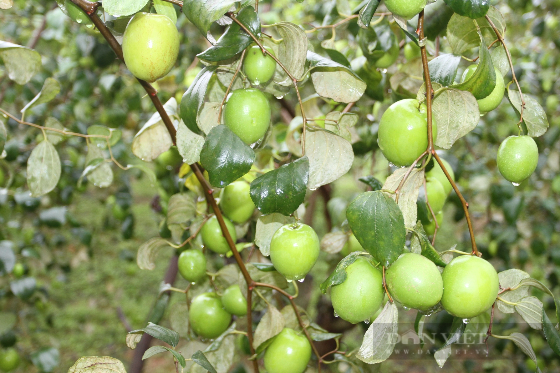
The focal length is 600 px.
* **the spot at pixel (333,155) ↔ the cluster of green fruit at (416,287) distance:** 133 millimetres
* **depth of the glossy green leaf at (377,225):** 416 millimetres
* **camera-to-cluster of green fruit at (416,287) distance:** 423 millimetres
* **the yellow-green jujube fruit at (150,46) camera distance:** 452 millimetres
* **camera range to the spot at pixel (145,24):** 454 millimetres
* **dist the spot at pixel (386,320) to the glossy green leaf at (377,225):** 80 millimetres
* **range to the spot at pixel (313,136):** 509 millimetres
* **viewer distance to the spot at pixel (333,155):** 495 millimetres
